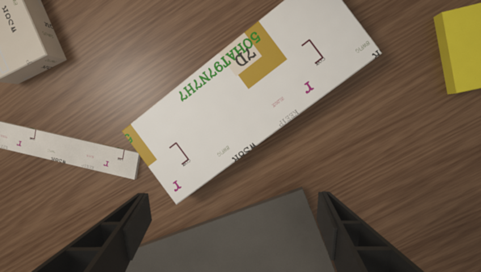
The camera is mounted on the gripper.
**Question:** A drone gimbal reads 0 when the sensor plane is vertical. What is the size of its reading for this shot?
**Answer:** about 82 degrees

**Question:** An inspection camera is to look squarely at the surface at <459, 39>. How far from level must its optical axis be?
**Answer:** about 90 degrees

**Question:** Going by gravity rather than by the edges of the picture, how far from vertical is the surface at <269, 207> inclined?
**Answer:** about 90 degrees

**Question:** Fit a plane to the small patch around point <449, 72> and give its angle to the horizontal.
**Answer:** about 90 degrees

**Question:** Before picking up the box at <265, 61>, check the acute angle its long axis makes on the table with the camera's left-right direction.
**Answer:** about 37 degrees

